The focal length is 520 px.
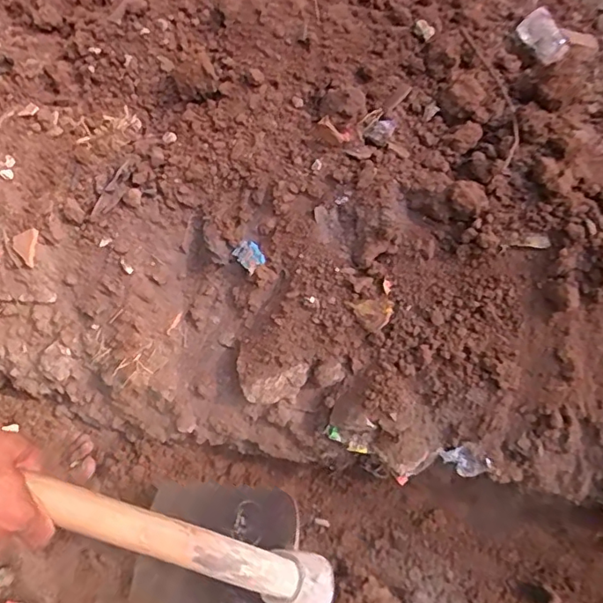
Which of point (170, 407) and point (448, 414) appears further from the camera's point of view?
point (170, 407)

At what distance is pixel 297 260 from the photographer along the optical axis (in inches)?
25.87

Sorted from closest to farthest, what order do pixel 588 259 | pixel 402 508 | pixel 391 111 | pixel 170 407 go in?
pixel 588 259
pixel 391 111
pixel 170 407
pixel 402 508

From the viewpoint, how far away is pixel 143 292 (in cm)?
69.2

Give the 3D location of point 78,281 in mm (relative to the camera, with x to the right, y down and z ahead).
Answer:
(-311, -28, 698)

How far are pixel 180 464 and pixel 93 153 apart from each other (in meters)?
0.490

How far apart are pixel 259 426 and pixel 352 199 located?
34.6cm

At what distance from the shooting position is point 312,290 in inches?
25.86

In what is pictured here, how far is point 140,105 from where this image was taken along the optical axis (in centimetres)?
70.3

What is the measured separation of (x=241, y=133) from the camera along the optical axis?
66.2 cm

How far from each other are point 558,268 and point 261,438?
0.439 metres

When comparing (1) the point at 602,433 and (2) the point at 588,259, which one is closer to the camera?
(2) the point at 588,259

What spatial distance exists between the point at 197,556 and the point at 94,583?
0.289 meters

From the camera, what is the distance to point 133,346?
27.35 inches

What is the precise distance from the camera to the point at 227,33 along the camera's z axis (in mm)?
690

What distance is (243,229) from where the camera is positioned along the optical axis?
0.673 m

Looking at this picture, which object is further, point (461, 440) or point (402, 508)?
point (402, 508)

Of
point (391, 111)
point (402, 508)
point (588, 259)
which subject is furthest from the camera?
point (402, 508)

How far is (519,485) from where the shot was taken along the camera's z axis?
2.401 feet

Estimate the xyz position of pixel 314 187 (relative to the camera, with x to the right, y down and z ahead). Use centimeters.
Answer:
(1.5, -14.1, 63.7)

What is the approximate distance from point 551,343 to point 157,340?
0.493 m

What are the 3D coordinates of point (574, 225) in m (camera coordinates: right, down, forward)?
(0.298, -0.086, 0.605)

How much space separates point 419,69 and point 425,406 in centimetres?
43.8
